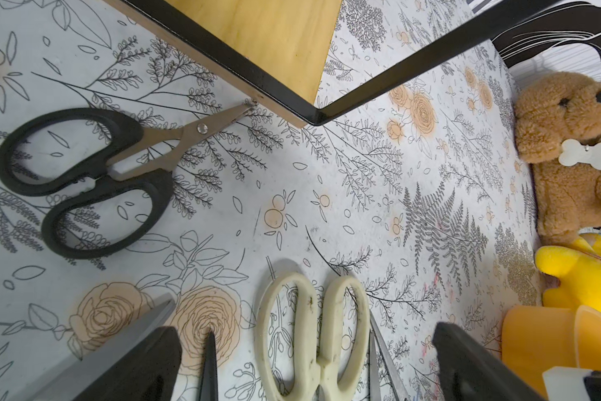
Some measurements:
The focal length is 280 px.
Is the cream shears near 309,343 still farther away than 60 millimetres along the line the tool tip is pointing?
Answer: Nope.
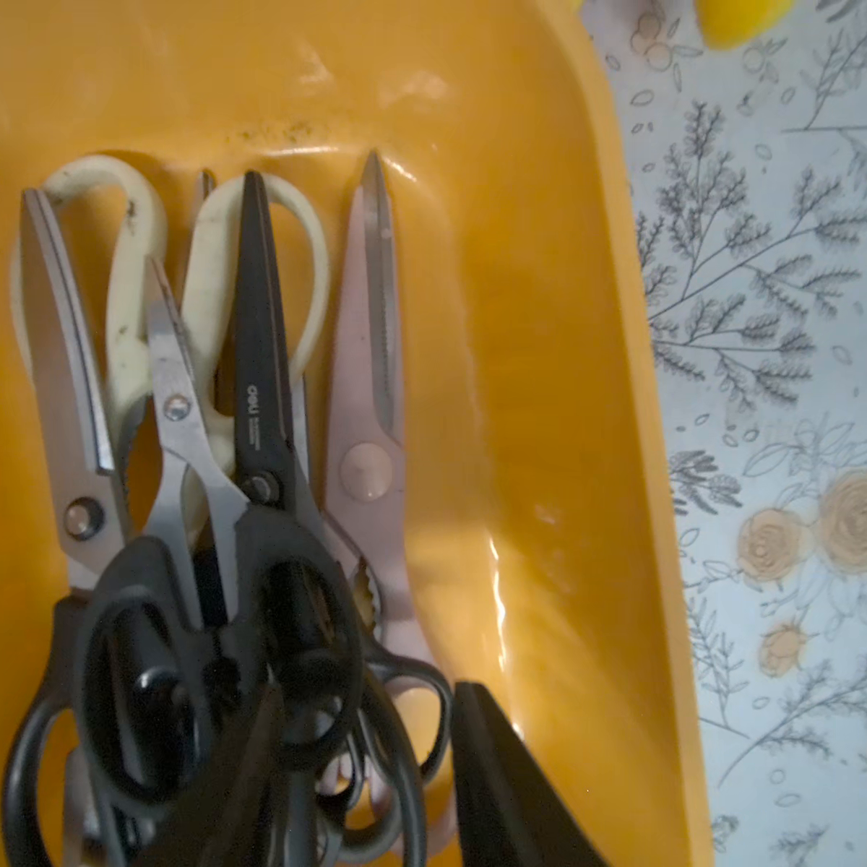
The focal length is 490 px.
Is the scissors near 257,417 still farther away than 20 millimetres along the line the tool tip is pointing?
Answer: Yep.
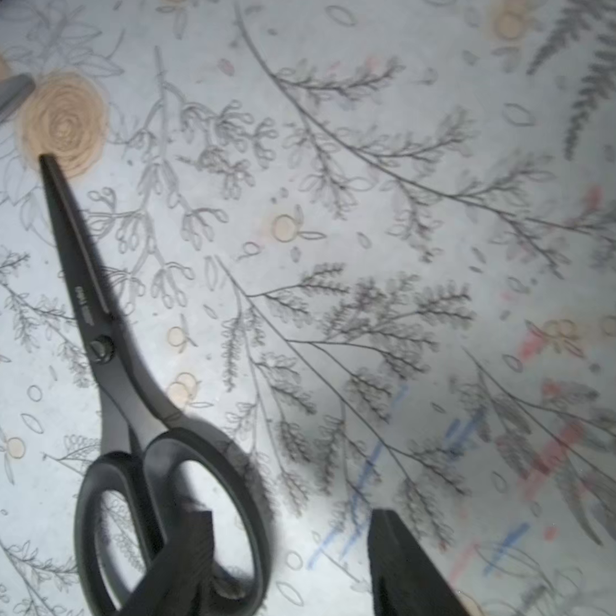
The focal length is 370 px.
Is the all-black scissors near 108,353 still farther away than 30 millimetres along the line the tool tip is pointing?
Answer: Yep.
